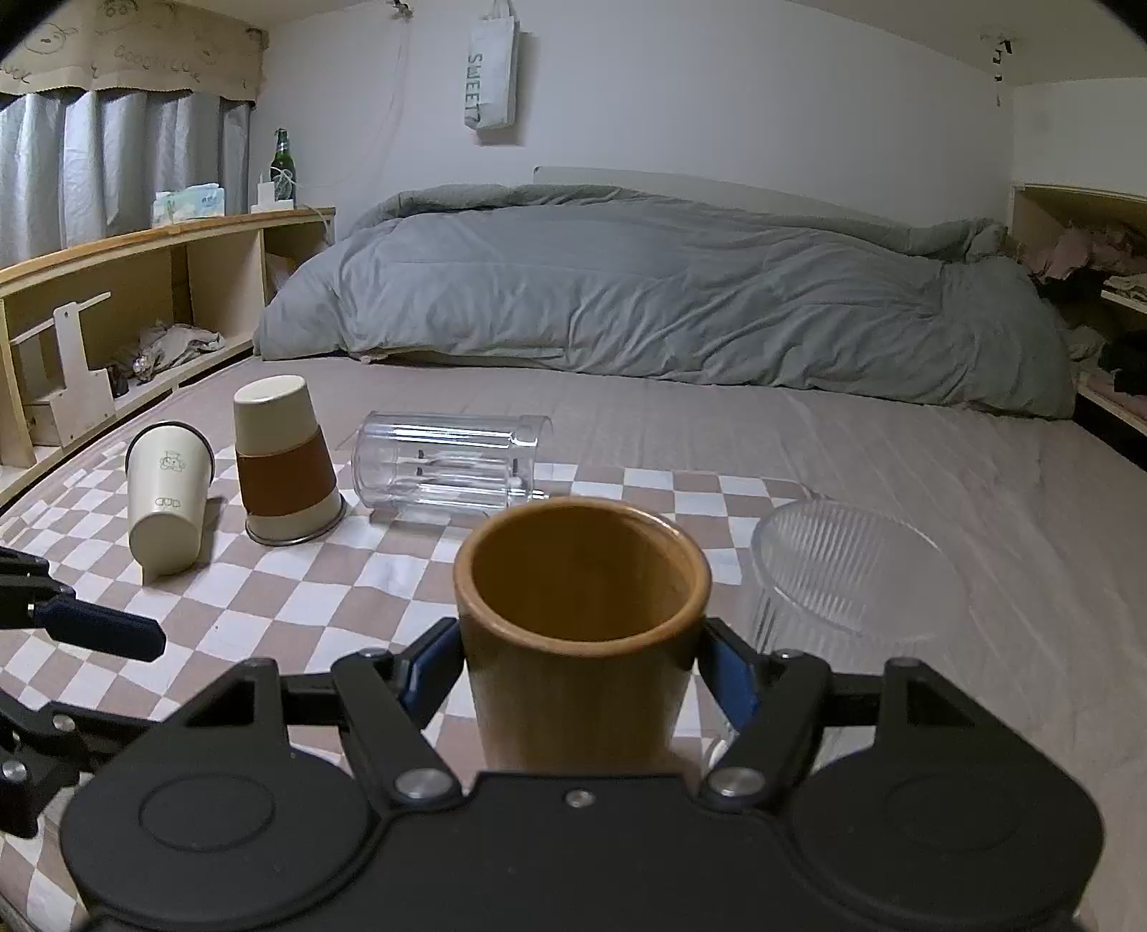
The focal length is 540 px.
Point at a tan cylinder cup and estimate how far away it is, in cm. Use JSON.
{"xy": [583, 600], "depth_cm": 16.0}
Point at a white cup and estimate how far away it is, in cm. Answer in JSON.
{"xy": [169, 461], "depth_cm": 30.1}
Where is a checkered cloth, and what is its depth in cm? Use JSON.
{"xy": [372, 583], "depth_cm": 30.7}
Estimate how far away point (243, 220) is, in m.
0.860
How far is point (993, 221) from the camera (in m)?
1.029
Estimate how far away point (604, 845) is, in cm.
4.7
